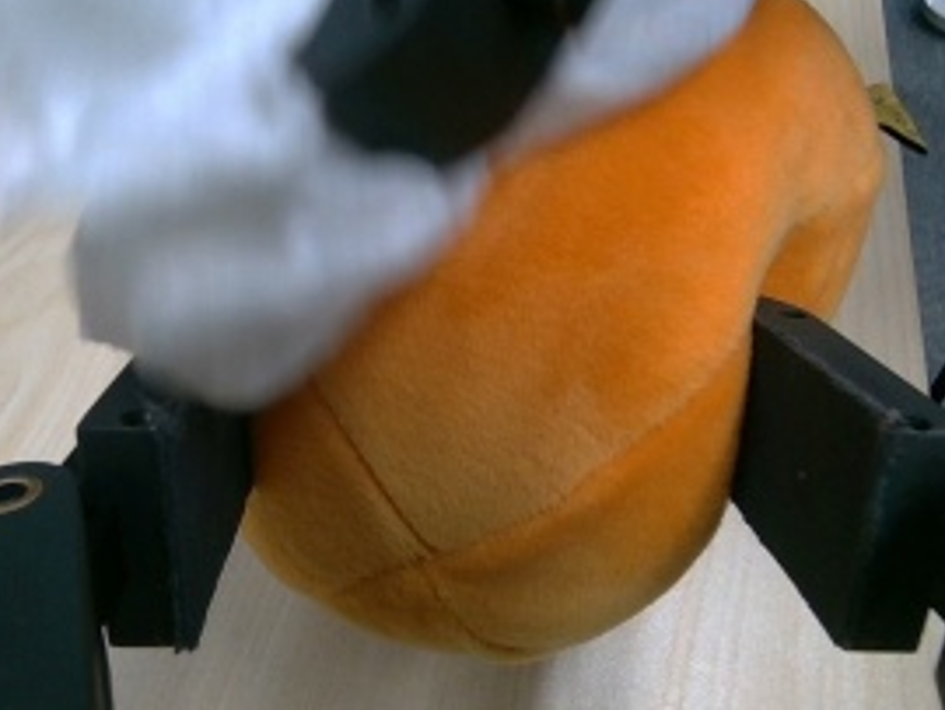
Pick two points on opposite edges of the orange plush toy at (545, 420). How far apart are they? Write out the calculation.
Actual size ≈ 8.6 cm
Edge pixels: (351, 617), (862, 99)
Size in the image = √((862 − 351)² + (617 − 99)²) = 728 px
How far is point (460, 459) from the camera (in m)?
0.07
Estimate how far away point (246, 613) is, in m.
0.17
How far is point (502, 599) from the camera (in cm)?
7.8
